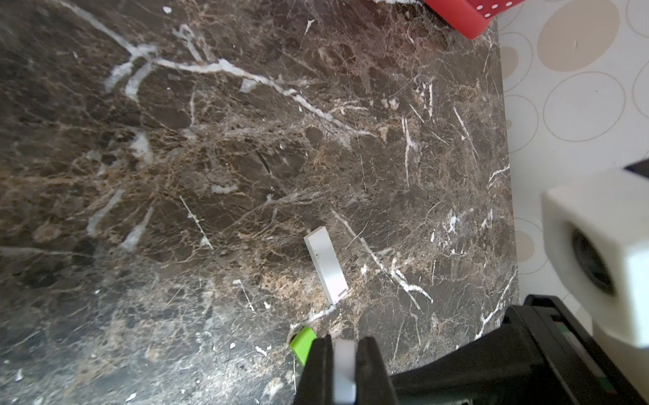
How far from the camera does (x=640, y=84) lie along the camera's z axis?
14.79 inches

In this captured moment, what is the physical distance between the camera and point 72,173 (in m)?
0.138

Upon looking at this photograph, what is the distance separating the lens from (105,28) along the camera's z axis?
14.7cm

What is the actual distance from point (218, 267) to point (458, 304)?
0.986 ft

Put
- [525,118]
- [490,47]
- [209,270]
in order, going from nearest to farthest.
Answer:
[209,270]
[490,47]
[525,118]

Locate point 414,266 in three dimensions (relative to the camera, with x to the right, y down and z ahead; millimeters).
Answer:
(97, 64, 292)

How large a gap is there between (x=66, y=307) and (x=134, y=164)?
6.9cm

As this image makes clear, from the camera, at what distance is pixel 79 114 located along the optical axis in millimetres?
140

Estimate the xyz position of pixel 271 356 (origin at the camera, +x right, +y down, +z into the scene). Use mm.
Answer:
(-36, 99, 193)

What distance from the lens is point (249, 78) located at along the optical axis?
7.50 inches

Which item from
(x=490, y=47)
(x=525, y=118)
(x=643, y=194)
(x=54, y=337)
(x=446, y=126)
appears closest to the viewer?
(x=643, y=194)

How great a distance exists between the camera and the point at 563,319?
0.119 m

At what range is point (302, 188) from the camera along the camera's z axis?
0.213 m

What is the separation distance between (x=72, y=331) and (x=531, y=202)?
0.629 meters

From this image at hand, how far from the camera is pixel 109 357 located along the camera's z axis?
0.472 feet

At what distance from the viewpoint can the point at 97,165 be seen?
0.143m

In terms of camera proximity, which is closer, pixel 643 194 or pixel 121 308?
pixel 643 194

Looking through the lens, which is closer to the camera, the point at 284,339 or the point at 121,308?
the point at 121,308

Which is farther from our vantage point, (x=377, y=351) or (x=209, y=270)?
(x=209, y=270)

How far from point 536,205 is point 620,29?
0.281 meters

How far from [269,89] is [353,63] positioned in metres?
0.093

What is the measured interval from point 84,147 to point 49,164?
1.5 centimetres

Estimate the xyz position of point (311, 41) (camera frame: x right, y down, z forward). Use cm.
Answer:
(-1.0, -12.2, 22.2)
